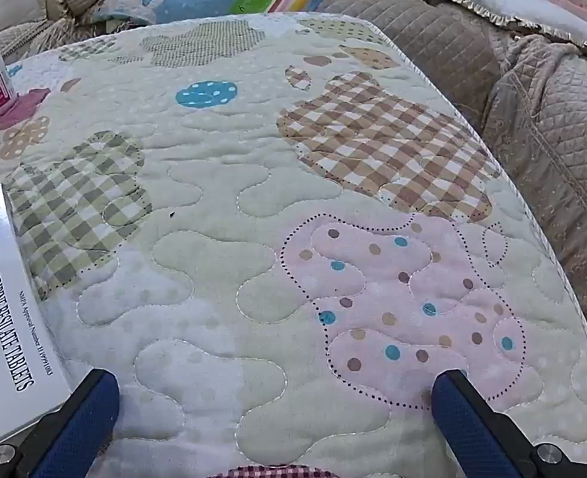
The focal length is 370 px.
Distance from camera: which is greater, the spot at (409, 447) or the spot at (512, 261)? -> The spot at (512, 261).
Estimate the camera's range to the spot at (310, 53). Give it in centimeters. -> 27.8 cm.
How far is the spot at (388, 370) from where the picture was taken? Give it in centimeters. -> 11.4 cm.
